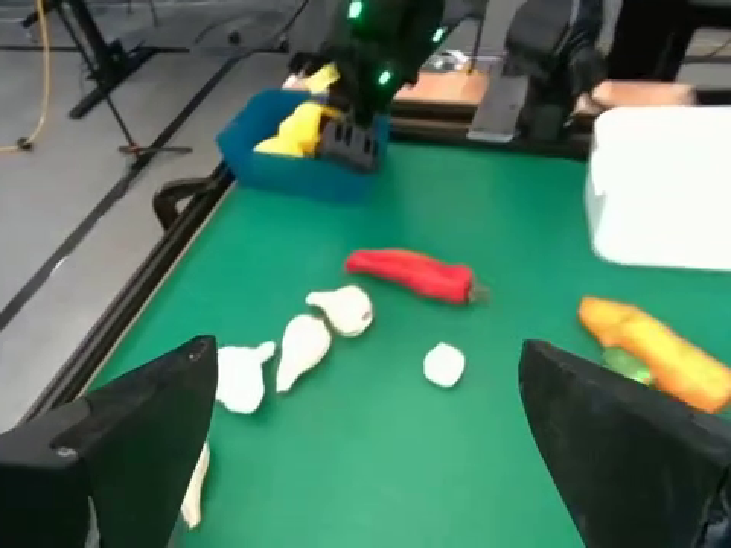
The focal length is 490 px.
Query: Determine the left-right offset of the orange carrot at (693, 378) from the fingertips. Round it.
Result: Right by 26 centimetres.
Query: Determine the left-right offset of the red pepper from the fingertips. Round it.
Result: Right by 9 centimetres.
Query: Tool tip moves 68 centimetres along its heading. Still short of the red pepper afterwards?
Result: No.
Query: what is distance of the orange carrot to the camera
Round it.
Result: 35 centimetres.
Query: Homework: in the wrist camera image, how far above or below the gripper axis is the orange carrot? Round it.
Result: Down by 13 centimetres.
